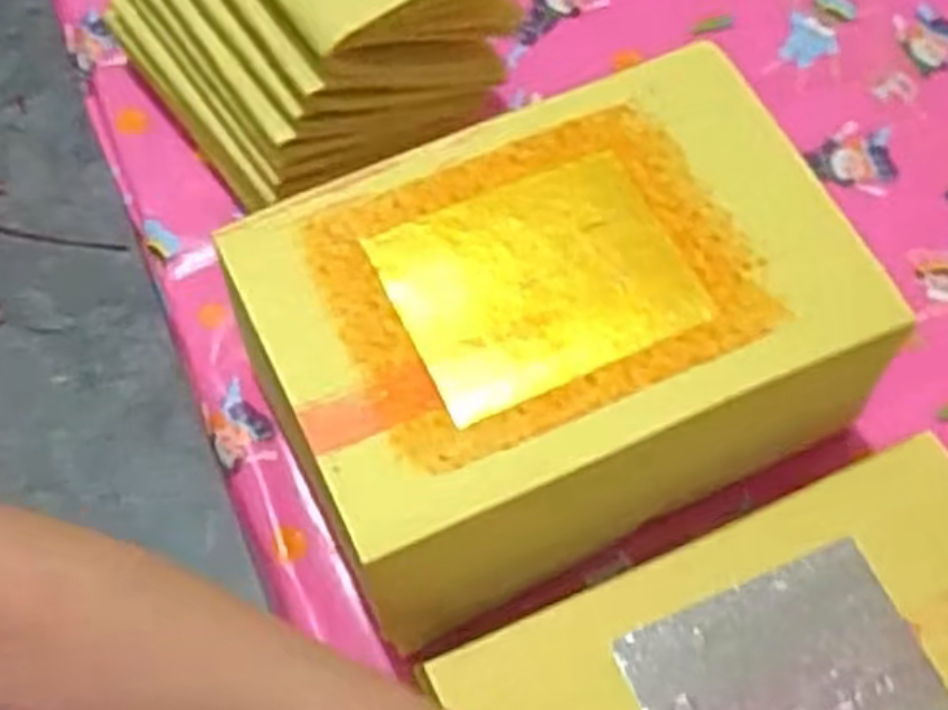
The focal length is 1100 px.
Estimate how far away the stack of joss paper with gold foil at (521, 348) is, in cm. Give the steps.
Endpoints: (297, 454), (828, 191)
Actual size ≈ 24.8 cm
Size in pixels = √((828 - 297)² + (454 - 191)²) = 593 px
Distance from the camera = focal length × actual size / size in pixels = 1100 × 24.8 / 593 = 46.0 cm
